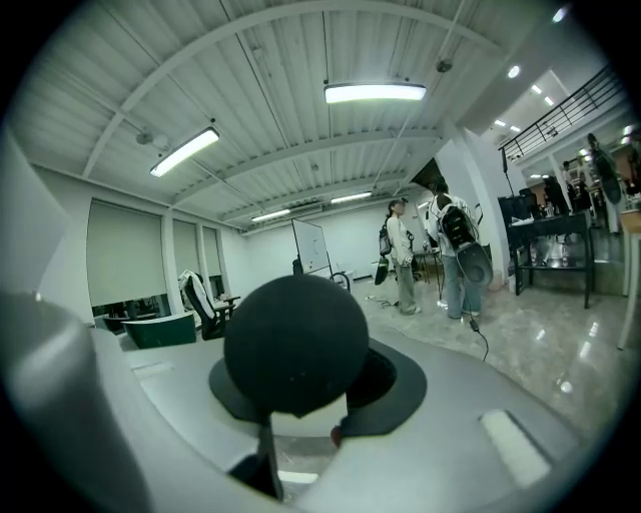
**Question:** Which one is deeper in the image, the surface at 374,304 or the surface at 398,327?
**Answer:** The surface at 374,304.

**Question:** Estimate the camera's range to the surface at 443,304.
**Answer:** Estimated at 1.81m.

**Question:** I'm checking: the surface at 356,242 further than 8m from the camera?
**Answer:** no

